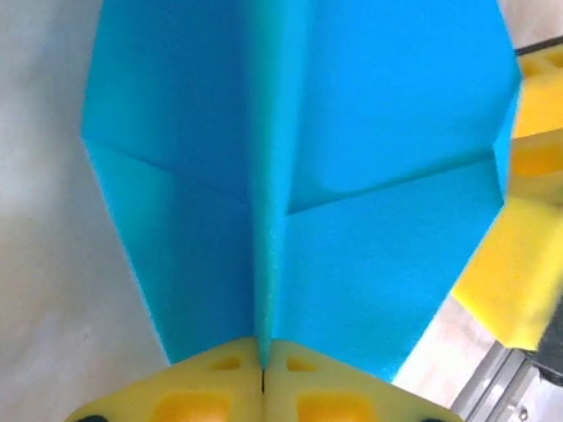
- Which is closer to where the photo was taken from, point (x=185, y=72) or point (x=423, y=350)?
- Point (x=185, y=72).
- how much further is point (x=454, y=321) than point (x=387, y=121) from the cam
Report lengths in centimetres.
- About 15.8 cm.
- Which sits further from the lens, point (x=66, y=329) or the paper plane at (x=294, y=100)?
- Point (x=66, y=329).
